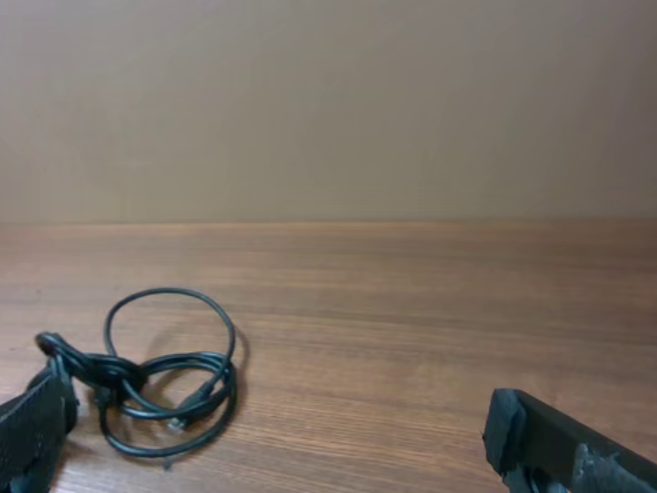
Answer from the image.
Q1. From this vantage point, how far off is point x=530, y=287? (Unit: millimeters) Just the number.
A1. 458

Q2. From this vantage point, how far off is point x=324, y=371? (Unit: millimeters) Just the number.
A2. 372

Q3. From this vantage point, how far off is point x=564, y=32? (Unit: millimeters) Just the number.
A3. 503

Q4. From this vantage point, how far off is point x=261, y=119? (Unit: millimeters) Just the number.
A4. 601

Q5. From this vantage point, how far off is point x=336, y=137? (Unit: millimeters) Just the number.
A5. 595

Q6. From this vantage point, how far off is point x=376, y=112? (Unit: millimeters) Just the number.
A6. 572

